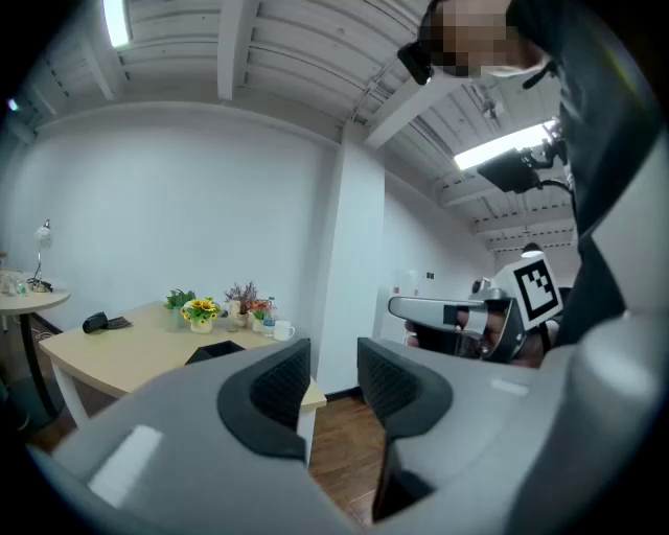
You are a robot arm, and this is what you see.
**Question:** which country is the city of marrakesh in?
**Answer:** morocco

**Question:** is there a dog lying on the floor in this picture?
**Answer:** no, there's no dog on the floor.

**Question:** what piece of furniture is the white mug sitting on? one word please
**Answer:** table

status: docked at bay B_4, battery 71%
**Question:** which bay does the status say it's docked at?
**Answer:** it's docked at bay B_4.

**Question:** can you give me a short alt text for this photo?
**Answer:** a fisheye view past two gray gripper jaws toward potted flowers on a light wood table in a white room, with a person at the right.

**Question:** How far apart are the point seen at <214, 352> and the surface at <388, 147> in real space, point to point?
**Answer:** 2.80 m

